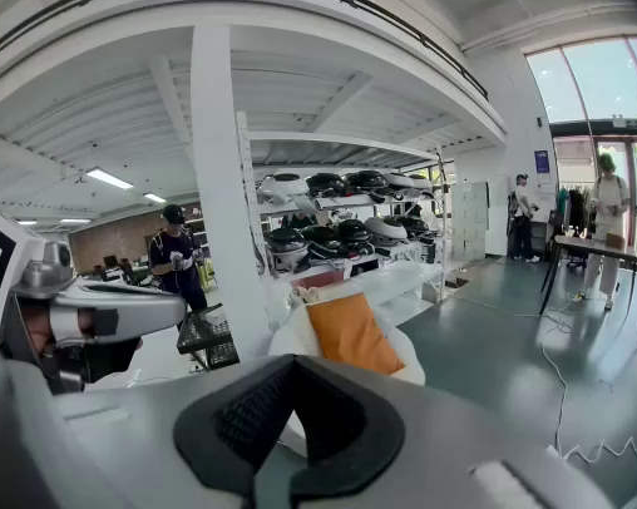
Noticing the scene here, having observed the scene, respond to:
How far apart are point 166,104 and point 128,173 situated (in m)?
2.40

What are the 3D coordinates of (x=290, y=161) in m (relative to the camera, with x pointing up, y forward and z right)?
(0.814, 1.555, -0.232)

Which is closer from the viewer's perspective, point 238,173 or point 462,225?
point 238,173

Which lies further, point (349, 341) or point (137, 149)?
point (137, 149)

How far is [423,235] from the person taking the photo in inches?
66.10

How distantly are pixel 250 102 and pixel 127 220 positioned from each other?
445.0 cm

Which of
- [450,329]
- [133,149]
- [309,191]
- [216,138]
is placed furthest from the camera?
[133,149]

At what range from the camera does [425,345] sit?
4.356 feet

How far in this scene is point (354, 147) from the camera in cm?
134.5

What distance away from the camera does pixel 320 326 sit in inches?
39.52

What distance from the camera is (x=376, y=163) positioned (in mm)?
1960

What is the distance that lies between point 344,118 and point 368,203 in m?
2.09

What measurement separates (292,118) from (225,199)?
2.36 meters

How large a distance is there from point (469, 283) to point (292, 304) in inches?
95.80

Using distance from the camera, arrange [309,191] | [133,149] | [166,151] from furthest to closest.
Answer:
[166,151]
[133,149]
[309,191]

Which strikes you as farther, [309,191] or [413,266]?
[413,266]

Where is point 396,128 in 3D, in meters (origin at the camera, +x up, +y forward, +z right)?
(2.265, 3.028, 1.448)

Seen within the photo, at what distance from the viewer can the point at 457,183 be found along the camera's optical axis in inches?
146.18

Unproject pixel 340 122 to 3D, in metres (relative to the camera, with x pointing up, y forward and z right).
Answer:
(2.065, 2.672, 0.379)

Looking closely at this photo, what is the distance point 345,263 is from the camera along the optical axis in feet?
4.21

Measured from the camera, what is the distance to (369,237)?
5.099ft

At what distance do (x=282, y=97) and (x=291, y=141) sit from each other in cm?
148.9

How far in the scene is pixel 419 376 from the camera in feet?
2.77
